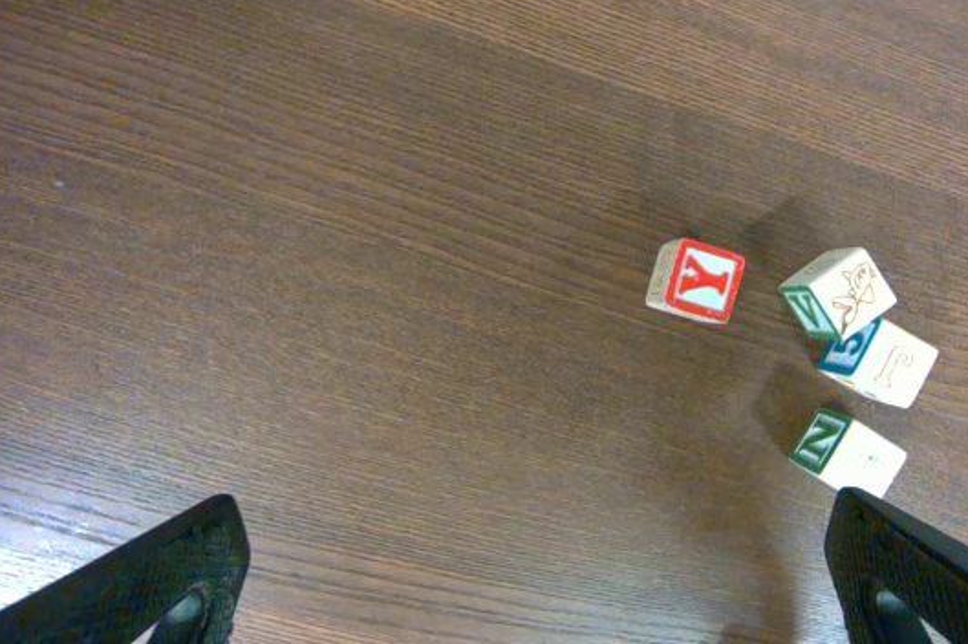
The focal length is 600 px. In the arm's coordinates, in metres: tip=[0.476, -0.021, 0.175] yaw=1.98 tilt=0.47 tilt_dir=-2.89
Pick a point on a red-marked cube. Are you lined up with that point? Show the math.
Red-marked cube: at (696, 279)
Going straight down, the gripper lands at: (508, 393)
Gap right in the picture ≈ 0.078 m
Gap up in the picture ≈ 0.052 m
Picture right, in the arm's axes = (cos(yaw), sin(yaw)) = (cos(1.98), sin(1.98)) = (-0.398, 0.917)
Picture up, in the arm's axes = (-sin(yaw), cos(yaw)) = (-0.917, -0.398)
Move = gap right · picture right + gap up · picture up = 0.078 · (-0.398, 0.917) + 0.052 · (-0.917, -0.398) = (-0.079, 0.051) m
Target = tip + move = (0.476, -0.021) + (-0.079, 0.051) = (0.397, 0.030) m
Length of the move = √((-0.079)² + 0.051²) = 0.094 m
Lined up (within 0.02 m)? 0.094 ≥ 0.02, so no
